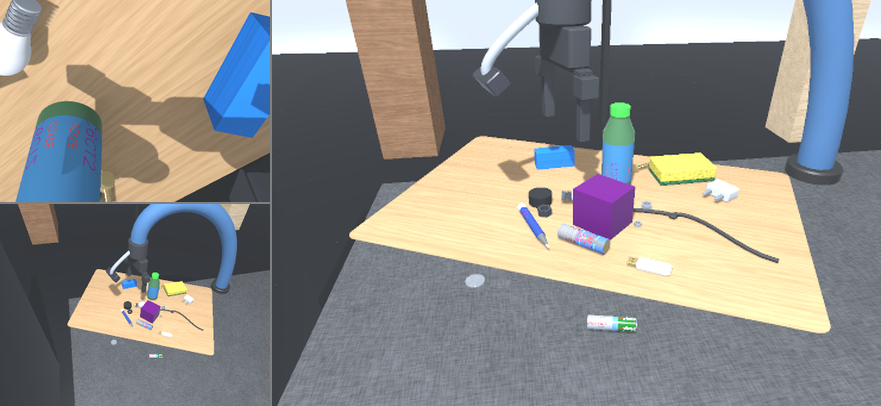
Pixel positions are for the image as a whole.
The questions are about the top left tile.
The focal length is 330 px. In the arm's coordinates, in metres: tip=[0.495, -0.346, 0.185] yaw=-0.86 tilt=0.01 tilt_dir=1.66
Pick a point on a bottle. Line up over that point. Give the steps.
Bottle: at (59, 188)
Spot straight below the gripper: (91, 26)
Offset right in the picture ~ -0.015 m
Offset up in the picture ~ -0.061 m
Picture right, in the arm's axes = (cos(yaw), sin(yaw)) = (cos(-0.86), sin(-0.86)) = (0.652, -0.758)
Picture up, in the arm's axes = (-sin(yaw), cos(yaw)) = (0.758, 0.652)
Move = offset right * picture right + offset up * picture up = -0.015 * (0.652, -0.758) + (-0.061) * (0.758, 0.652) = (-0.056, -0.028) m
Target = tip + move = (0.495, -0.346) + (-0.056, -0.028) = (0.439, -0.374) m
Distance to move = sqrt((-0.056)**2 + (-0.028)**2) = 0.063 m
Lined up before the move (within 0.02 m)? 0.063 >= 0.02, so no
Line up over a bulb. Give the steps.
Bulb: at (11, 38)
Spot straight below the gripper: (91, 26)
Offset right in the picture ~ -0.043 m
Offset up in the picture ~ 0.005 m, ignoring height (the point only appears below the landing spot because of the viewpoint)
Picture right, in the arm's axes = (cos(yaw), sin(yaw)) = (cos(-0.86), sin(-0.86)) = (0.652, -0.758)
Picture up, in the arm's axes = (-sin(yaw), cos(yaw)) = (0.758, 0.652)
Move = offset right * picture right + offset up * picture up = -0.043 * (0.652, -0.758) + 0.005 * (0.758, 0.652) = (-0.024, 0.036) m
Target = tip + move = (0.495, -0.346) + (-0.024, 0.036) = (0.471, -0.310) m
Distance to move = sqrt((-0.024)**2 + 0.036**2) = 0.043 m
Lined up before the move (within 0.02 m)? 0.043 >= 0.02, so no
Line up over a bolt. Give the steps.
Bolt: at (107, 185)
Spot straight below the gripper: (91, 26)
Offset right in the picture ~ 0.011 m
Offset up in the picture ~ -0.139 m
Picture right, in the arm's axes = (cos(yaw), sin(yaw)) = (cos(-0.86), sin(-0.86)) = (0.652, -0.758)
Picture up, in the arm's axes = (-sin(yaw), cos(yaw)) = (0.758, 0.652)
Move = offset right * picture right + offset up * picture up = 0.011 * (0.652, -0.758) + (-0.139) * (0.758, 0.652) = (-0.098, -0.099) m
Target = tip + move = (0.495, -0.346) + (-0.098, -0.099) = (0.397, -0.445) m
Distance to move = sqrt((-0.098)**2 + (-0.099)**2) = 0.139 m
Lined up before the move (within 0.02 m)? 0.139 >= 0.02, so no
